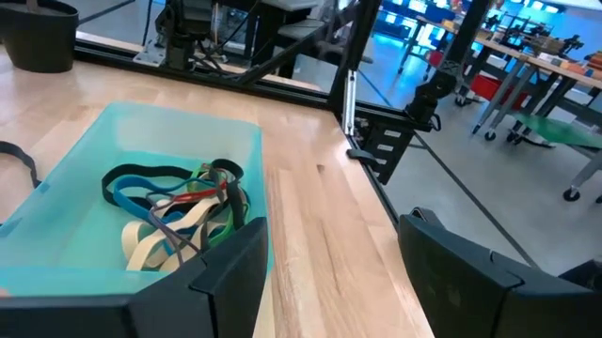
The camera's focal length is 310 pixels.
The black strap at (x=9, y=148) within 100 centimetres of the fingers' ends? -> yes
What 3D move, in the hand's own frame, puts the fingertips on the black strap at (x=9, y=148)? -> 34.9 centimetres to the left, 3.7 centimetres down, 23.8 centimetres forward
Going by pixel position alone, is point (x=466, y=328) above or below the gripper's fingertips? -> below
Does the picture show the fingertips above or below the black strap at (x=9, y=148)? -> below
